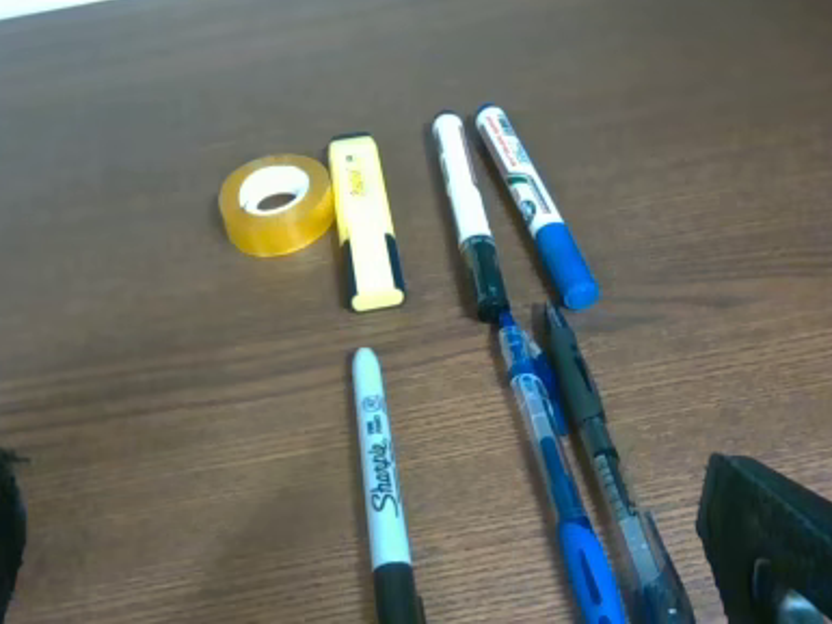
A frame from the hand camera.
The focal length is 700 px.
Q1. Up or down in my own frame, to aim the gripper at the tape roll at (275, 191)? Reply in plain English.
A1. In the tool frame, pointing straight at the tape roll at (275, 191) requires the gripper to move down.

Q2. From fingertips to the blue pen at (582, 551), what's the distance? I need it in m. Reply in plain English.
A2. The blue pen at (582, 551) lies roughly 0.148 m from the fingertips.

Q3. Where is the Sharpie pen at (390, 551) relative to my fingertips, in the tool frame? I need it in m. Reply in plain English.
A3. In the end effector's own frame, reaching the Sharpie pen at (390, 551) takes a move of 0.007 m to the right, 0.109 m down and 0.085 m forward.

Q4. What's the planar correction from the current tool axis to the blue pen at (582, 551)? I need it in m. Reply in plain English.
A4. The alignment correction needed for the blue pen at (582, 551) in the tool frame is 0.065 m to the right and 0.105 m down.

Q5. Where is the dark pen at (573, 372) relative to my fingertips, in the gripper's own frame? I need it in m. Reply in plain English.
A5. In the end effector's own frame, reaching the dark pen at (573, 372) takes a move of 0.075 m to the right, 0.083 m down and 0.142 m forward.

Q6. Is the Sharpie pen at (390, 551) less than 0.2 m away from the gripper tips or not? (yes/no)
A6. Yes.

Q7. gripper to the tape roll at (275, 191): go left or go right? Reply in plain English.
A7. The tape roll at (275, 191) is positioned to the gripper's left.

